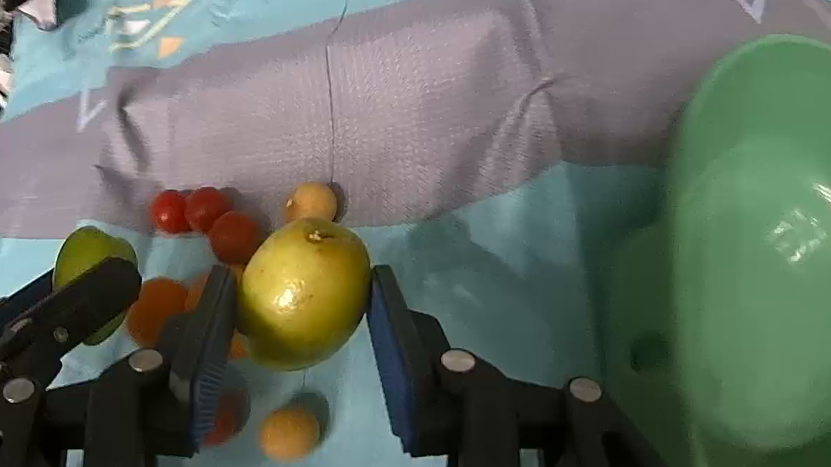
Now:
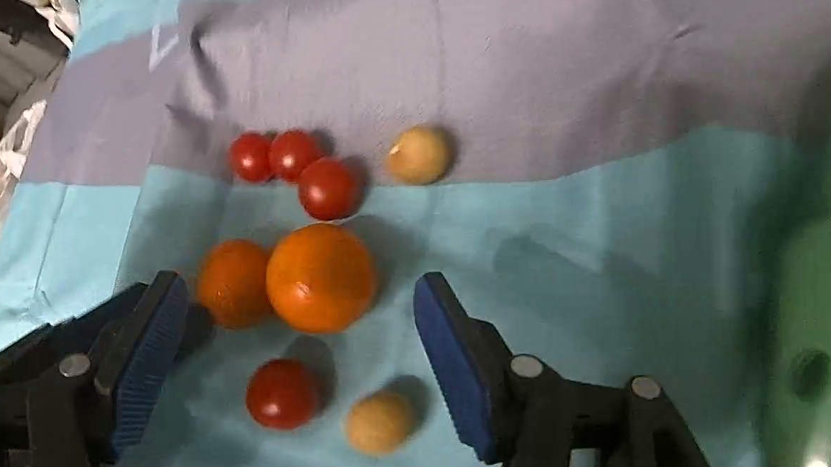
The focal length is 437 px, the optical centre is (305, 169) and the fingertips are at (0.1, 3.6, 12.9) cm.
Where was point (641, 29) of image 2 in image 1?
[507, 86]
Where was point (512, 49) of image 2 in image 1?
[394, 111]
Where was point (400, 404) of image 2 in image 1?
[305, 418]
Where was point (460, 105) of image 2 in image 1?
[349, 162]
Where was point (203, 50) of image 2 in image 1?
[128, 115]
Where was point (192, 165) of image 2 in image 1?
[118, 219]
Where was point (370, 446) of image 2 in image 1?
[282, 454]
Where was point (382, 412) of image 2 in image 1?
[290, 424]
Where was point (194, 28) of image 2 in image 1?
[120, 95]
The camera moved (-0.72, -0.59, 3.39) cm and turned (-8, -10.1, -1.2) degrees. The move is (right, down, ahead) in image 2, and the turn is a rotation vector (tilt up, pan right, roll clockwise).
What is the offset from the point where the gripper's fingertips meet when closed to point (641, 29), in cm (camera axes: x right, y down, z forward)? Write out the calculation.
Same point in image 1: (507, 86)
Lens distortion: too large to triangulate
Depth ≈ 13.2 cm
Right of the camera ≈ 13.7 cm
Down from the camera ≈ -5.7 cm
From the fingertips = (right, down, depth) - fingertips = (13.7, -5.7, 13.2) - (0.1, 3.6, 12.9) = (13.6, -9.3, 0.3) cm
Would the fingertips close on that exact spot? no
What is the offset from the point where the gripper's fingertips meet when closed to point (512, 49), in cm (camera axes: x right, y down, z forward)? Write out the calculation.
Same point in image 1: (394, 111)
Lens distortion: too large to triangulate
Depth ≈ 17.9 cm
Right of the camera ≈ 9.5 cm
Down from the camera ≈ -5.5 cm
From the fingertips = (right, down, depth) - fingertips = (9.5, -5.5, 17.9) - (0.1, 3.6, 12.9) = (9.4, -9.1, 5.0) cm
Would the fingertips close on that exact spot? no
